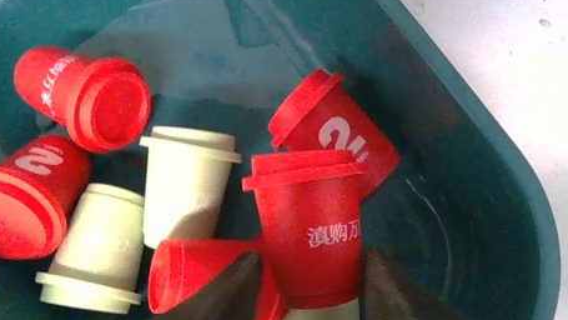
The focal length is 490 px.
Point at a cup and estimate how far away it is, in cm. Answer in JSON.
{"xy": [13, 204], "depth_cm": 15.7}
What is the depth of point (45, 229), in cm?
16.2
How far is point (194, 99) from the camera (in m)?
0.202
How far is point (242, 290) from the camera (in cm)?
13.0
